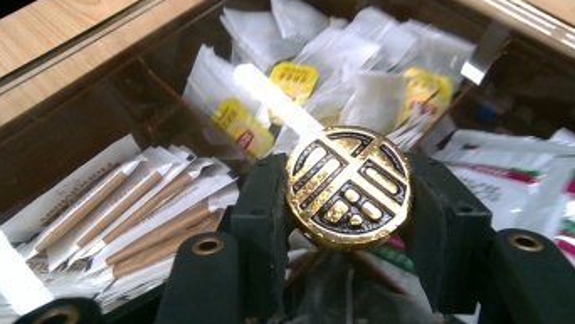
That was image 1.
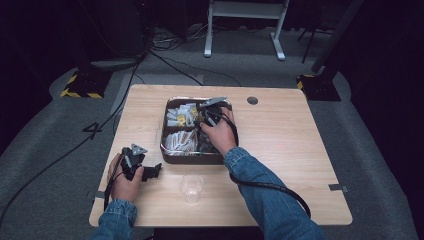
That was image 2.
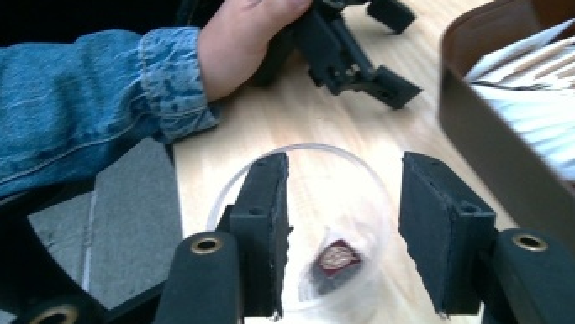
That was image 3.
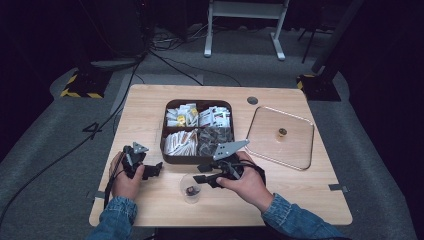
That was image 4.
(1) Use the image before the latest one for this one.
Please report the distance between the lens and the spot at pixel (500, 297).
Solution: 67 mm
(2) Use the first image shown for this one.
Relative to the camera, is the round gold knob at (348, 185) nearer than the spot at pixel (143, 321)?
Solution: no
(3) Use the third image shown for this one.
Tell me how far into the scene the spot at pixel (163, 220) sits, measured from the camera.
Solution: 1107 mm
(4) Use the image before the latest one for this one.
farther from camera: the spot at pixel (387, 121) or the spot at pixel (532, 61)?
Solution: the spot at pixel (387, 121)
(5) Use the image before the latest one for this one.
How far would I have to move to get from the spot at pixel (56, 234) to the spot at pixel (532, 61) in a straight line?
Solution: 1344 mm
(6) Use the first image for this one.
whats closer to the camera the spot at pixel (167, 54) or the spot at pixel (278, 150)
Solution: the spot at pixel (278, 150)
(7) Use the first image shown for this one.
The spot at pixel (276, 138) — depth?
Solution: 163 mm
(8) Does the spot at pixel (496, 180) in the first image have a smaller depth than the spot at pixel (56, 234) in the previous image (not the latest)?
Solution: yes
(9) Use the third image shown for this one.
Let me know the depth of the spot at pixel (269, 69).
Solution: 308 mm
